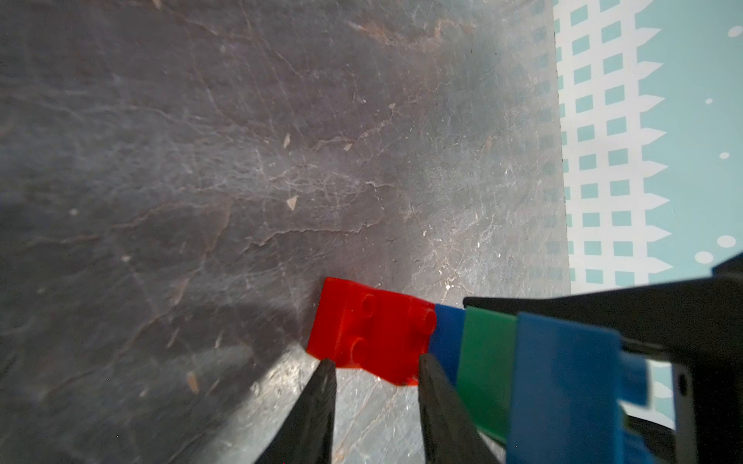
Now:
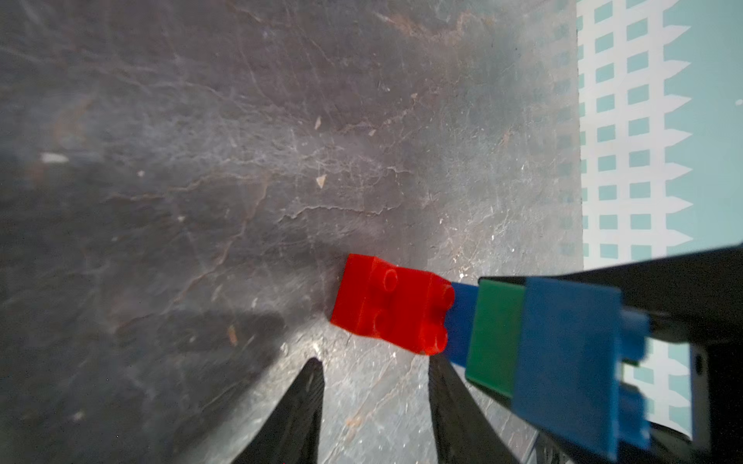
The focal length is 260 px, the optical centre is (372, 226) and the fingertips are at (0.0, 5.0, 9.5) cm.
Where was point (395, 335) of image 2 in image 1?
[376, 365]
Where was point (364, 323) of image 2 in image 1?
[342, 353]
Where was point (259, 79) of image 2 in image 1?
[217, 97]
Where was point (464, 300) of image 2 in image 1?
[448, 324]
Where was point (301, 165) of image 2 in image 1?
[269, 188]
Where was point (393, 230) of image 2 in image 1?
[373, 247]
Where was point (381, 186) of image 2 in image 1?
[359, 202]
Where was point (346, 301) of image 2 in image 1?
[322, 330]
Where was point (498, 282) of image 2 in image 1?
[486, 311]
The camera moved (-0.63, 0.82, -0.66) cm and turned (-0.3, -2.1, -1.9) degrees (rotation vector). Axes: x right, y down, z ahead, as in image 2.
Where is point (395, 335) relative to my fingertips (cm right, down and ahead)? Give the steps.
In image 1: (376, 365)
Lens distortion: small
Corrected for the turn = (376, 365) rotated by (0.3, 2.1, 1.9) degrees = (381, 364)
Shift in y = 364 - 335 = 29 px
Pixels from centre = 364 - 226 = 138 px
Depth = (focal length · move down - pixels from centre · move ahead) / shift = (260 · 0.82 - 138 · (-0.66)) / 29 = (213.2 - (-91.08)) / 29 = 304.28 / 29 = 10.5 cm
Right of the camera ≈ 0.9 cm
Down from the camera ≈ 4.2 cm
From the fingertips = (right, down, depth) - fingertips = (0.9, 4.2, 10.5) - (0.0, 5.0, 9.5) = (0.9, -0.8, 1.0) cm
Between the fingers? maybe
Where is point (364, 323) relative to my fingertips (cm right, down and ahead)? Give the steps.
In image 1: (342, 353)
Lens distortion: small
Corrected for the turn = (342, 353) rotated by (0.3, 2.1, 1.9) degrees = (348, 350)
Shift in y = 350 - 323 = 27 px
Pixels from centre = 350 - 226 = 124 px
Depth = (focal length · move down - pixels from centre · move ahead) / shift = (260 · 0.82 - 124 · (-0.66)) / 27 = (213.2 - (-81.84)) / 27 = 295.04 / 27 = 10.9 cm
Right of the camera ≈ -0.3 cm
Down from the camera ≈ 3.8 cm
From the fingertips = (right, down, depth) - fingertips = (-0.3, 3.8, 10.9) - (0.0, 5.0, 9.5) = (-0.3, -1.2, 1.4) cm
Between the fingers? no
